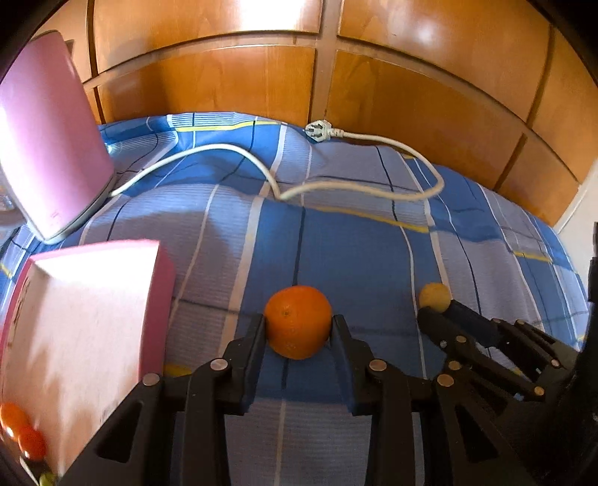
Input: nearer the camera? point [243, 178] or point [300, 388]
[1] point [300, 388]
[2] point [243, 178]
Output: 1
Input: What is the distance between point [190, 273] and point [156, 217], measured point to point?
[1] 6 centimetres
[2] 12 centimetres
[3] 4 centimetres
Output: 1
Input: Estimate how far from the lens point [324, 439] is.
[1] 5 centimetres
[2] 2 centimetres
[3] 1 centimetre
[4] 10 centimetres
Output: 4
Input: Tell me the distance between the camera and point [156, 217].
[1] 17 centimetres
[2] 56 centimetres
[3] 31 centimetres
Output: 1
Input: depth of point [190, 273]
[1] 27 centimetres
[2] 15 centimetres
[3] 9 centimetres
Output: 2
Input: I'd like the distance from the camera to point [450, 302].
[1] 15 centimetres
[2] 29 centimetres
Output: 1
